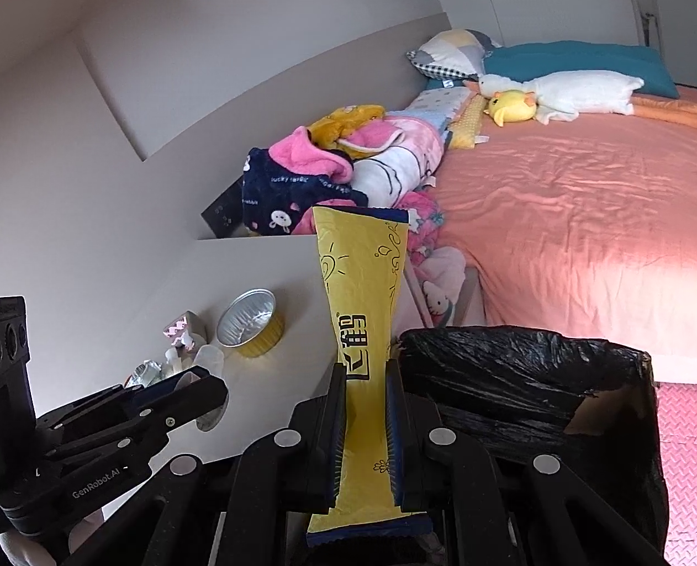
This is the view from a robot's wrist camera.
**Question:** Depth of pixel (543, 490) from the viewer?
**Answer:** roughly 5.3 cm

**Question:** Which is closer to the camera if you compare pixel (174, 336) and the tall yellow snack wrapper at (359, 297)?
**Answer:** the tall yellow snack wrapper at (359, 297)

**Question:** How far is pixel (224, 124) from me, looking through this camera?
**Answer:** roughly 72.2 cm

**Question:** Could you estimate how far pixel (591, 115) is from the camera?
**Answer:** roughly 97.8 cm

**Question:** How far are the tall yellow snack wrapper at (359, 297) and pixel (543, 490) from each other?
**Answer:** roughly 8.9 cm

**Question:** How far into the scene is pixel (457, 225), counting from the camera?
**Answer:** roughly 80.6 cm

